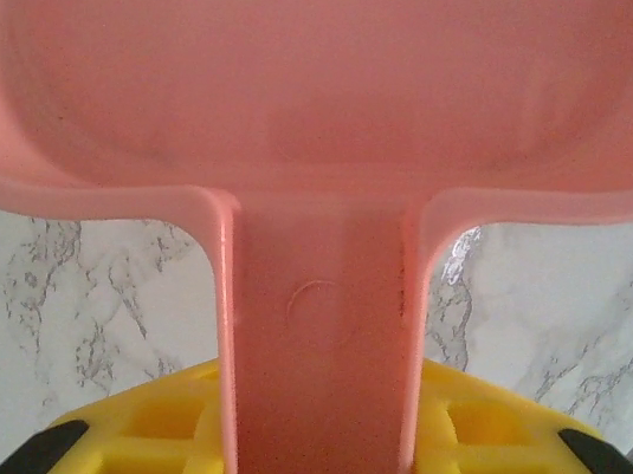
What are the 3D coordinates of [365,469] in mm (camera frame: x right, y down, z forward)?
(7, 32, 63)

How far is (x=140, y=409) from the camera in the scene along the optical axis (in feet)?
0.218

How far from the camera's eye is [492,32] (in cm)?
9.4

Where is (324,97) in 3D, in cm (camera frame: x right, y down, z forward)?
(0.2, -2.9, 9.7)

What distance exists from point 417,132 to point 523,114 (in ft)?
0.072

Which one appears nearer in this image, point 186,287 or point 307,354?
point 307,354

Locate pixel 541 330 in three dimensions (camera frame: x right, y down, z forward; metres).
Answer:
(0.078, 0.032, 0.159)

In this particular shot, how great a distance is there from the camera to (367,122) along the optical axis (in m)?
0.097

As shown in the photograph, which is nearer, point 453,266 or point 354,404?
point 354,404

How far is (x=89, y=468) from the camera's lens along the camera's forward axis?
5.5 centimetres

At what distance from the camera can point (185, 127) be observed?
9.7 cm

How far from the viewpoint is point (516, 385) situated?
0.560 feet

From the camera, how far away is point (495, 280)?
15.1 centimetres

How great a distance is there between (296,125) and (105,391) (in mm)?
136

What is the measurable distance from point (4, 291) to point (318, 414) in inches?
5.51

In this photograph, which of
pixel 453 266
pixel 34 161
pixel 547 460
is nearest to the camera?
pixel 547 460

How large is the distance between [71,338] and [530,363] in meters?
0.164

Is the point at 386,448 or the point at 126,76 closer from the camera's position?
the point at 386,448

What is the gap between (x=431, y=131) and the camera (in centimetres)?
9.6

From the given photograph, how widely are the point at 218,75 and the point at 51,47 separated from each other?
34mm

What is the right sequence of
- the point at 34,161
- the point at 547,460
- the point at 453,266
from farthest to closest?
the point at 453,266, the point at 34,161, the point at 547,460

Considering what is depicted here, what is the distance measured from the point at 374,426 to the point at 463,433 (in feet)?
0.058

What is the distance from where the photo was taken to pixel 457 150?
9.5 cm
